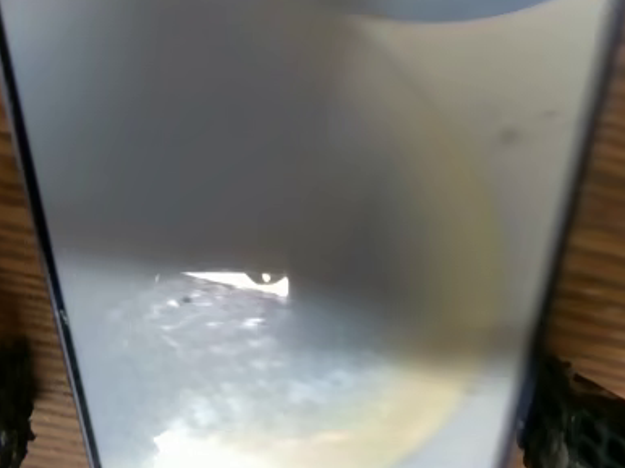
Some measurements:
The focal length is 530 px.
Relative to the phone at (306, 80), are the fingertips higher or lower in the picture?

Lower

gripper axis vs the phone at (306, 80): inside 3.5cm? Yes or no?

No

